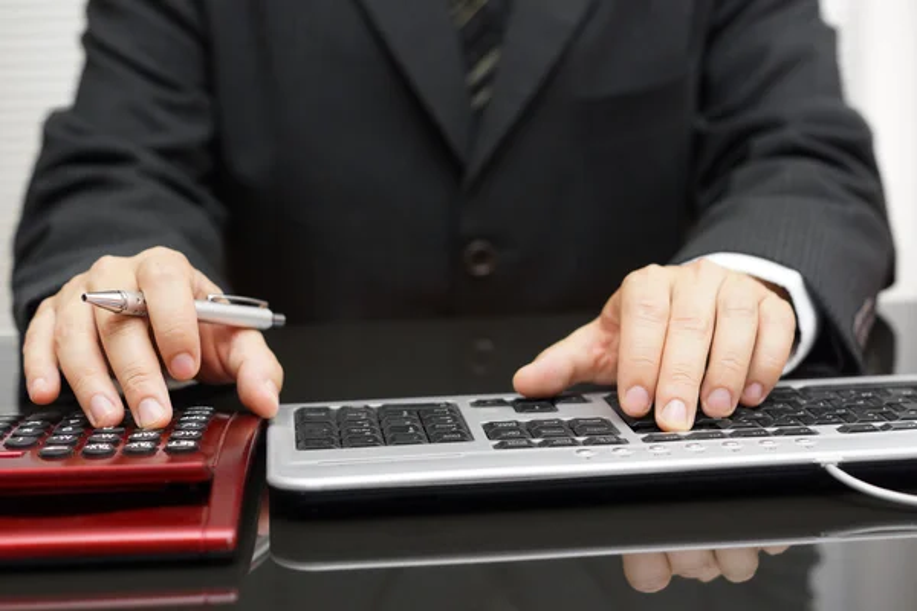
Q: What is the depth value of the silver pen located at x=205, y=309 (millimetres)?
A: The silver pen located at x=205, y=309 sits about 853 millimetres away.
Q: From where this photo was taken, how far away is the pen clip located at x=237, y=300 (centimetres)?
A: The camera is 89.6 centimetres from the pen clip located at x=237, y=300.
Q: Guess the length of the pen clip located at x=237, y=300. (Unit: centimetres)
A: Roughly 3.7 centimetres.
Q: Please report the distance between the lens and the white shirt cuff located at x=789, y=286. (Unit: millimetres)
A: Somewhere near 920 millimetres.
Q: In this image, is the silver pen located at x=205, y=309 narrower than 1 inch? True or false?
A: true
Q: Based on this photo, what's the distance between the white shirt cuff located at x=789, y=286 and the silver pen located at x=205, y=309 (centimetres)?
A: Approximately 36.8 centimetres.
